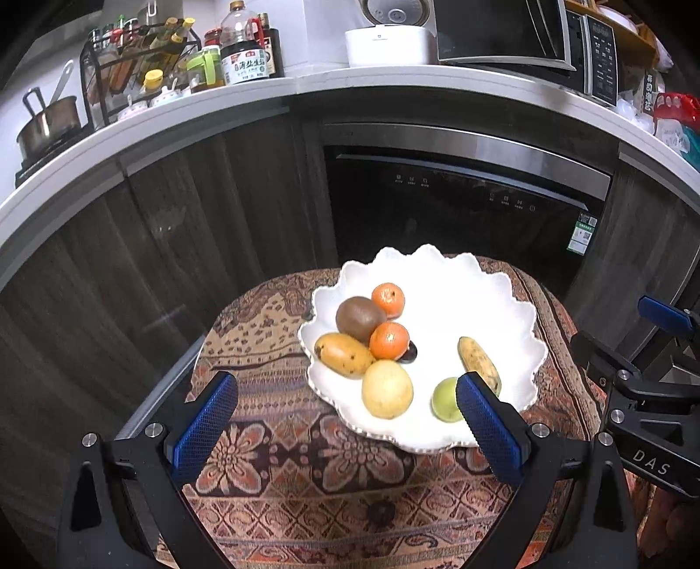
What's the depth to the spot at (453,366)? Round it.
12 in
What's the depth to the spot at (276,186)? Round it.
20 in
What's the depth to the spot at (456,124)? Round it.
14 in
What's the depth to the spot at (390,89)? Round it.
15 in
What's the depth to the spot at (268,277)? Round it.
23 in
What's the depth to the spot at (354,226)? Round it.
25 in
